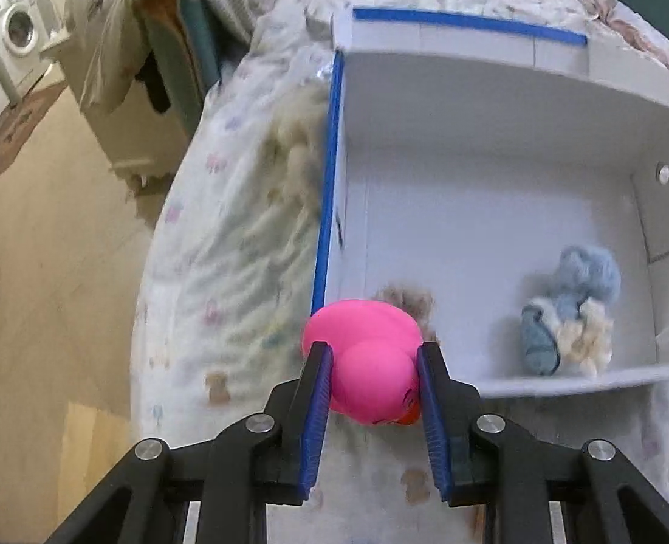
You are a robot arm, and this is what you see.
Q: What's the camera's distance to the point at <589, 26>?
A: 25.3 in.
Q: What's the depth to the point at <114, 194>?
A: 42.7 in.
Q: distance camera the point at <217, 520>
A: 2.1 in.
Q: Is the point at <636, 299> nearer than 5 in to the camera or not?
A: No.
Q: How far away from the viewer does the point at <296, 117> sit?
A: 13.5 in.
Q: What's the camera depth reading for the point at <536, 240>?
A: 12.2 in.
